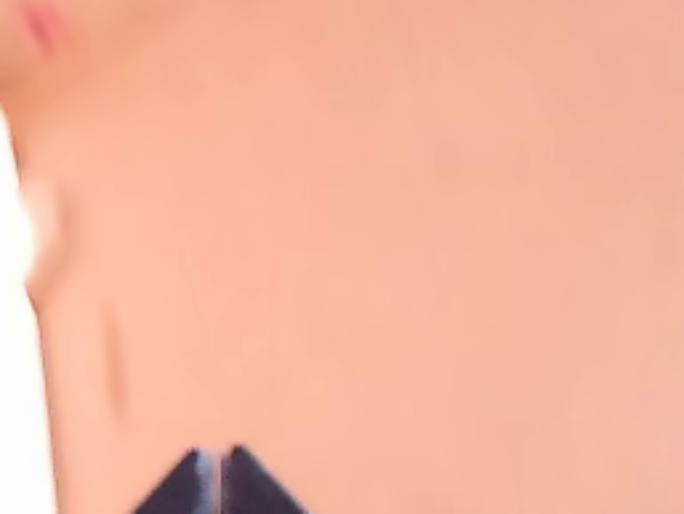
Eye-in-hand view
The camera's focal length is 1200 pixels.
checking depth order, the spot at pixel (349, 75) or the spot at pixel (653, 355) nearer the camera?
the spot at pixel (653, 355)

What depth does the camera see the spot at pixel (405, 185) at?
285 mm

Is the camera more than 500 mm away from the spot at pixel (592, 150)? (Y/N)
N

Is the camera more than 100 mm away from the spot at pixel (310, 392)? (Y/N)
Y

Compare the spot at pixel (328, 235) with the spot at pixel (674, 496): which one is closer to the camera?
the spot at pixel (674, 496)

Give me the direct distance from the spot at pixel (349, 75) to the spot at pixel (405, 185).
45 mm

